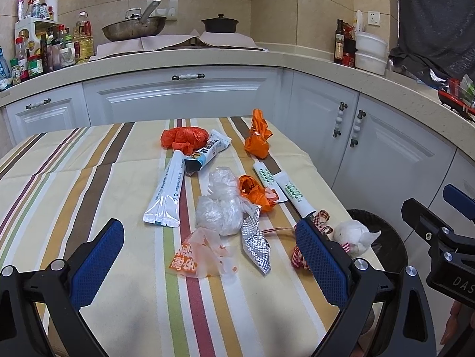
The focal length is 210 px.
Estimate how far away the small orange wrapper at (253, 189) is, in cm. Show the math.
True size ≈ 5.4 cm
Opposite edges: (239, 178), (273, 206)
Size in the image = √((273 − 239)² + (206 − 178)²) = 44 px
Distance = focal length × true size / size in the image = 210 × 5.4 / 44 = 25.8 cm
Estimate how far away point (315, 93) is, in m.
0.65
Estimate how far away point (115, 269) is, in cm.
17.8
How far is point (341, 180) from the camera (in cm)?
60.3
